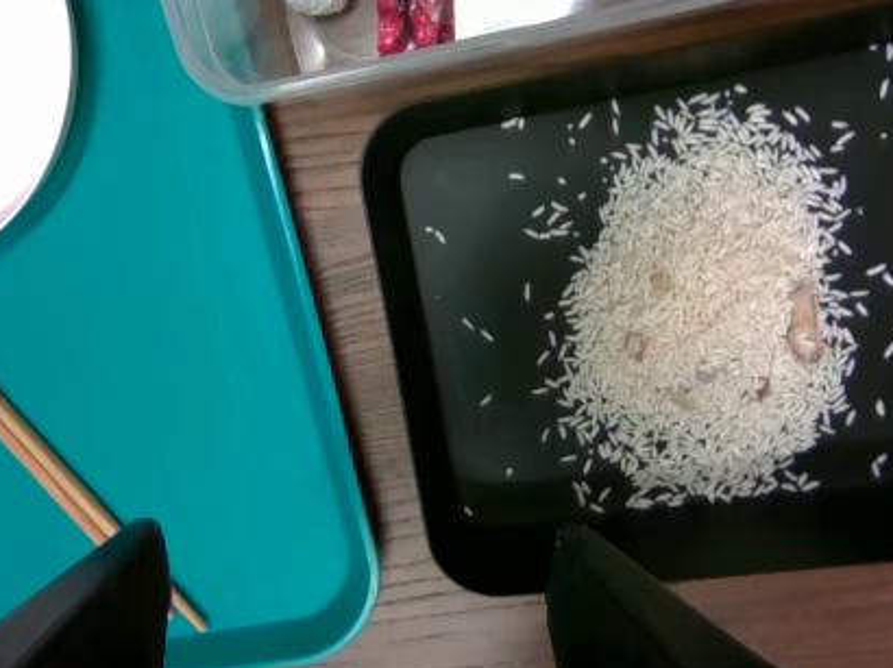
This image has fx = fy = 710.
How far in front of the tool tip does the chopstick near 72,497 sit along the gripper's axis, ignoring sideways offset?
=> 188mm
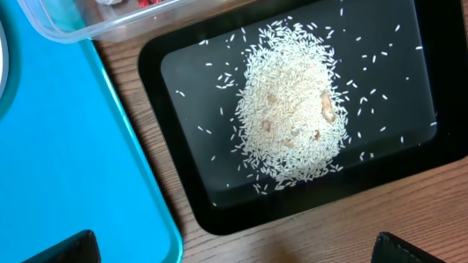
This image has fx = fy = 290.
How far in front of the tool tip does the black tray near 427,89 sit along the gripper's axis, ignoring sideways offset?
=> 209mm
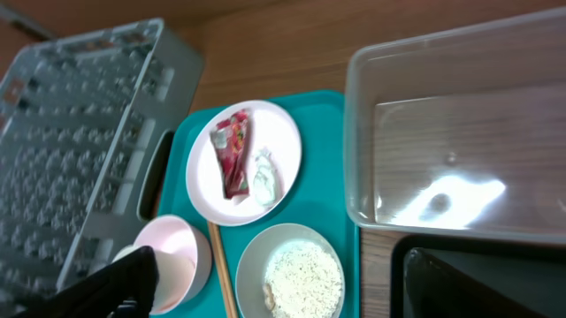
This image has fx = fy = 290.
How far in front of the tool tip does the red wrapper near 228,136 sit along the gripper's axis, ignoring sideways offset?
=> 334mm
